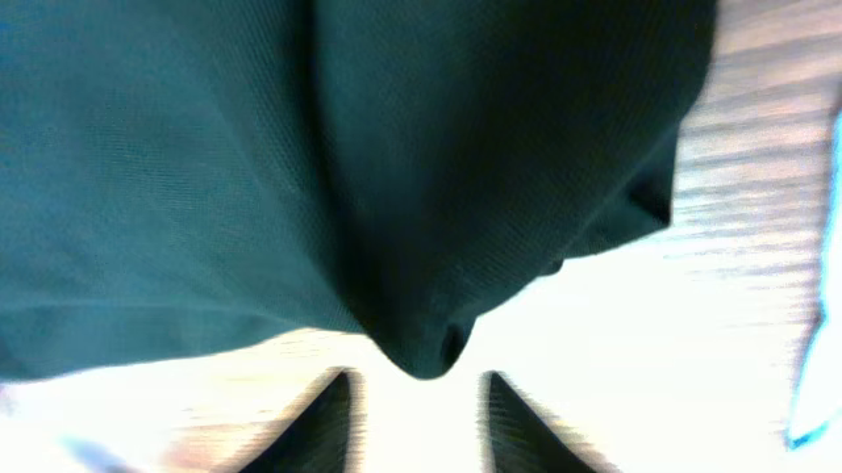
Is the gripper to the left of the black cloth at (x=294, y=163) in the image?
no
How much approach distance remains between the fingertips and the black cloth at (x=294, y=163) in inches?
1.8 in
Looking at the image, does the light blue garment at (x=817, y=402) sit to the right of the end effector?
yes
Along the approach direction, how far must the gripper still advance to reach the light blue garment in inches?
1.8 in
Camera frame question: should the TCP go up or down to point at the black cloth at (x=294, y=163)?
up
